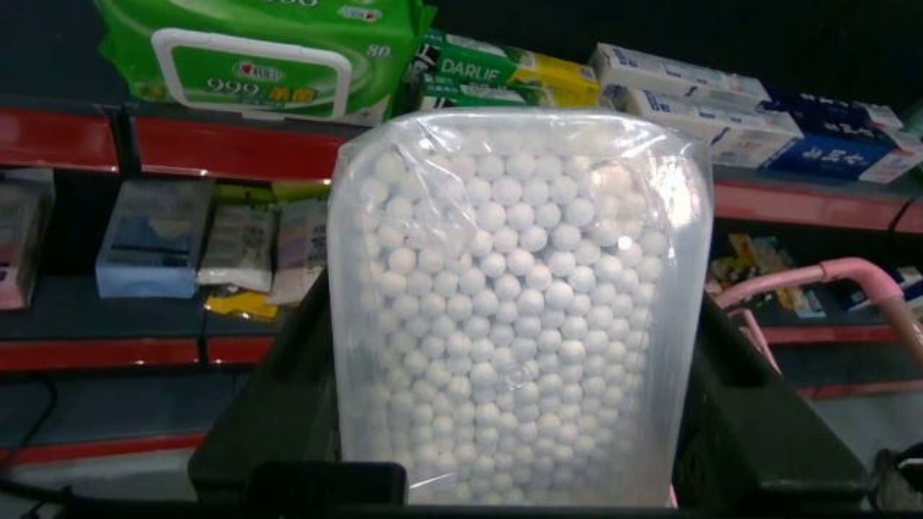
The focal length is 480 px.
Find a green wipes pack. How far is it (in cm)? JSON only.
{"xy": [261, 58], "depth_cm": 29.4}
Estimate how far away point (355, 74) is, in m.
0.319
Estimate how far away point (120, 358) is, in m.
0.653
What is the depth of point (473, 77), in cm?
40.7
